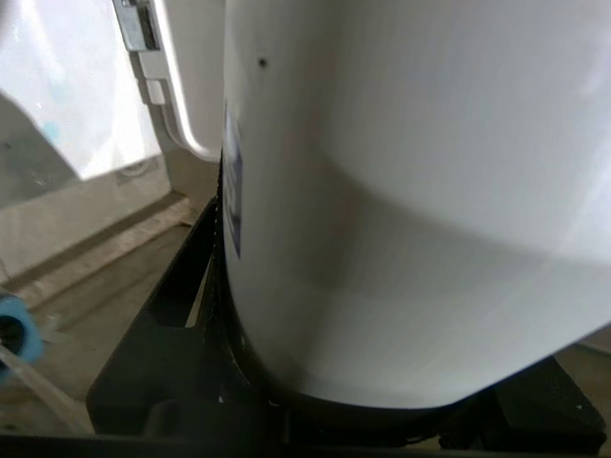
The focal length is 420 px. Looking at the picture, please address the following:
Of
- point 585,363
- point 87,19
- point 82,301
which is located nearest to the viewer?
point 87,19

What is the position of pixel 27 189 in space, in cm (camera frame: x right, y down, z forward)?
(-19.5, -2.8, 27.9)

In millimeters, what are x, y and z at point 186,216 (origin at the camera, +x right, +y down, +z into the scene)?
(-260, -28, 885)

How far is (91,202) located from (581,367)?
2.684 ft

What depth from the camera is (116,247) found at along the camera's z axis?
0.75m

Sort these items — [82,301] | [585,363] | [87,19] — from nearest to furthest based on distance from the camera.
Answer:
[87,19] < [585,363] < [82,301]

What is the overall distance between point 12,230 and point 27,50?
496 mm

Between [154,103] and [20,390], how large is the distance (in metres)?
0.43

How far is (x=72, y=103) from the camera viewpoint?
11.38 inches

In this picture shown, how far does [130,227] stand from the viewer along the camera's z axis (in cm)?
78.2

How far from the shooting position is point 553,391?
0.08 m

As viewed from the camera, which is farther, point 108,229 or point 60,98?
point 108,229

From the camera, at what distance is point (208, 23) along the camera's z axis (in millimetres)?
280

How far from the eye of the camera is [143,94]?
0.33 meters

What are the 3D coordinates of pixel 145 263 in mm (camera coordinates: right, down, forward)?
(-326, 69, 821)

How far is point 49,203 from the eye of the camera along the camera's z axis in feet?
2.25

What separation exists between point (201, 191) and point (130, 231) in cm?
16.8

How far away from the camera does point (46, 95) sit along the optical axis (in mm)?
274

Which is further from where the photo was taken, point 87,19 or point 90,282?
point 90,282

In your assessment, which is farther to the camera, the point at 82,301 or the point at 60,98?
the point at 82,301

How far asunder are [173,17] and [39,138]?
0.13 metres

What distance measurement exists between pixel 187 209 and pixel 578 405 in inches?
34.18

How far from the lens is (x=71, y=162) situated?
11.80 inches
